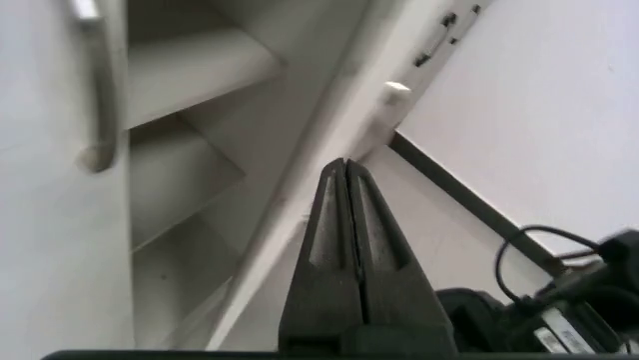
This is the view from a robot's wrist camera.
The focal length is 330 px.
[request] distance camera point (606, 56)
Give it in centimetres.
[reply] The camera is 79.8 cm from point (606, 56).
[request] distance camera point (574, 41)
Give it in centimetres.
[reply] The camera is 80.6 cm from point (574, 41).
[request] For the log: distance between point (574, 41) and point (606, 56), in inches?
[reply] I'd say 3.3 in.
